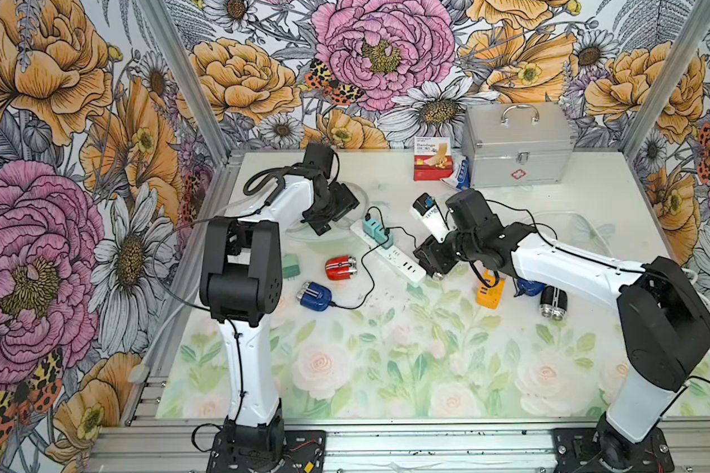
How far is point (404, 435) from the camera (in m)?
0.797
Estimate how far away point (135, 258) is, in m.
0.884
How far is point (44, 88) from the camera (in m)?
0.658
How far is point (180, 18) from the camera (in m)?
0.956
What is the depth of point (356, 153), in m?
1.257
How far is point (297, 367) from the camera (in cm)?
85.4
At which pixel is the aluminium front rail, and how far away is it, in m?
(191, 454), 0.749 m
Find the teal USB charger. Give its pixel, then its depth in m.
(372, 228), 0.988 m
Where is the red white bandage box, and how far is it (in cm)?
(433, 158), 117.2 cm
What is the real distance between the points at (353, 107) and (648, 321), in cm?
88.8
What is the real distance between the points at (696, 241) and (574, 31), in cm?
56.7
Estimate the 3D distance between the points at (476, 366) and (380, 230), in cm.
35.3
